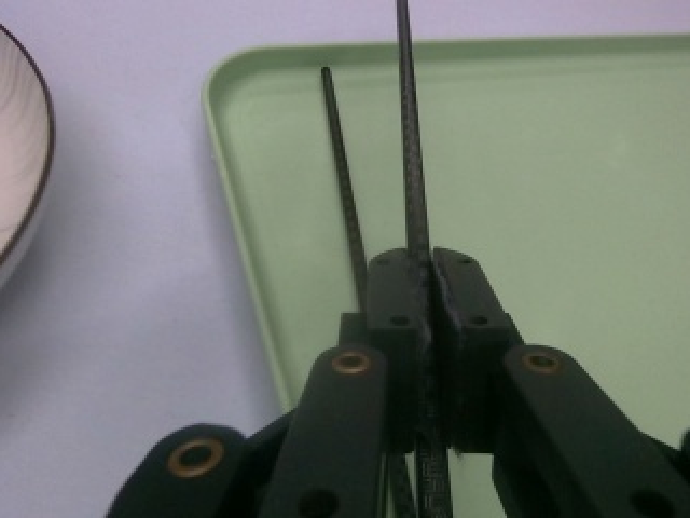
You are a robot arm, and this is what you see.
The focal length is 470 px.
**Can you tell if the spot at pixel (359, 387) is closer to the camera than the spot at pixel (309, 352)? Answer yes or no.**
Yes.

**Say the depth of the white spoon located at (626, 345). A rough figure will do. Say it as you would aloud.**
No white spoon in this image.

**Find a glossy green tray and give the pixel.**
(619, 195)

**Depth to the spot at pixel (240, 307), please. A rough figure will do. Say it as you would aloud.**
One hundred sixty-one millimetres.

